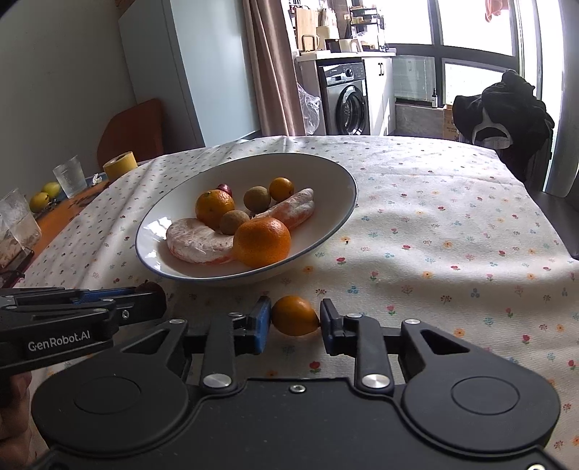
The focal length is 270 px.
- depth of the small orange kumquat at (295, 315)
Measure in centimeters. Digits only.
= 12.9
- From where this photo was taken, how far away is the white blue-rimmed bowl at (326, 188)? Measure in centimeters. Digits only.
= 25.3
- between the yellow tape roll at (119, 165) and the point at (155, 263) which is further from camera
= yellow tape roll at (119, 165)
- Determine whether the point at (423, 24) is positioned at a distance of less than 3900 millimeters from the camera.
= yes
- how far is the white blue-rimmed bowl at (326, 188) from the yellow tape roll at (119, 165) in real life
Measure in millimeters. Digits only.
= 484
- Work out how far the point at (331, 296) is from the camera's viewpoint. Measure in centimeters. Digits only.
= 18.4
